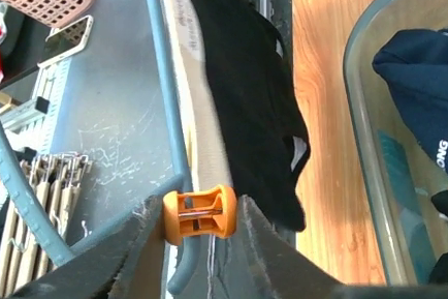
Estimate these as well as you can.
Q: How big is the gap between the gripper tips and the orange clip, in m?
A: 0.012 m.
